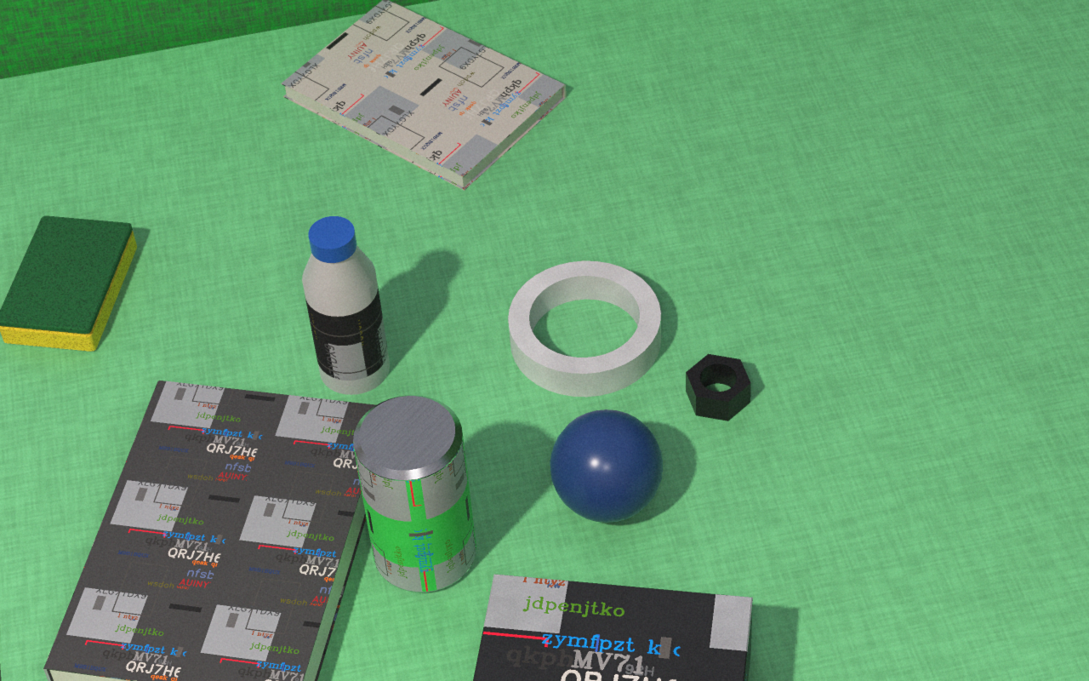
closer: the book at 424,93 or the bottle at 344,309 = the bottle
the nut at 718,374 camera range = 1.5 meters
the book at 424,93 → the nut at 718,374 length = 0.4 meters
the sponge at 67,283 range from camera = 1.6 meters
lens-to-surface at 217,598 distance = 1.4 meters
